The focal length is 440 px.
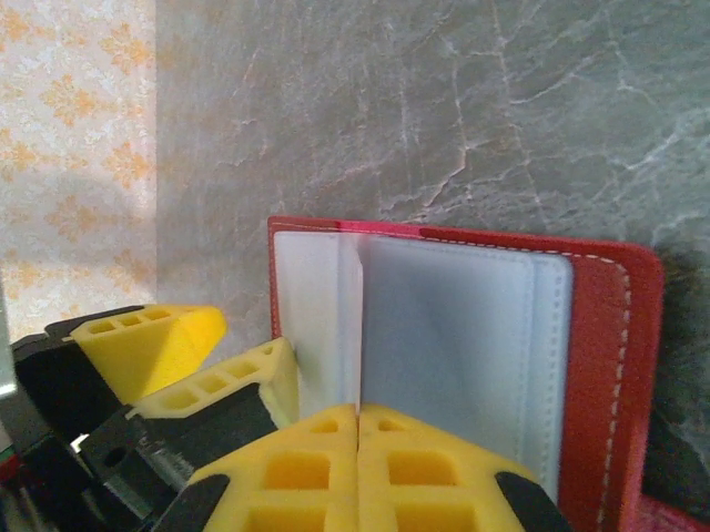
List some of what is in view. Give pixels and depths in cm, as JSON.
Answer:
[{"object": "thin pale credit card", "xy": [353, 321], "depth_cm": 13.0}]

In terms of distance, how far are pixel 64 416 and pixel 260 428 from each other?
8.6 centimetres

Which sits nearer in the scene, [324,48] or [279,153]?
[324,48]

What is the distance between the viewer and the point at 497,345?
82 mm

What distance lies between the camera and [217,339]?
214mm

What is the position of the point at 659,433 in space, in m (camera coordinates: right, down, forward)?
(0.049, 0.028, 0.071)

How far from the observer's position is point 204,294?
0.342 m

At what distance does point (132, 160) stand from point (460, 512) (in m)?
0.620

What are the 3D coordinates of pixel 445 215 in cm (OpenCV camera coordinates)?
(2.2, -1.2, 11.2)

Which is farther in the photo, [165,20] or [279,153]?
[165,20]

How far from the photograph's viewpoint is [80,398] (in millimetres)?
170

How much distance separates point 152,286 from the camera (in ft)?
1.990

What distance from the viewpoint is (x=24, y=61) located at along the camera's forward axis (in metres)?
0.494

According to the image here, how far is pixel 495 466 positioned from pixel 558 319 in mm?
25

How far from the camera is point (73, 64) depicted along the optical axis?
51.7 centimetres

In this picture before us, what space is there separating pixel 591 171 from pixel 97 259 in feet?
2.040

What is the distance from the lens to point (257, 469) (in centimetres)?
6.6

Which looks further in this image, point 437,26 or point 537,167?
point 437,26
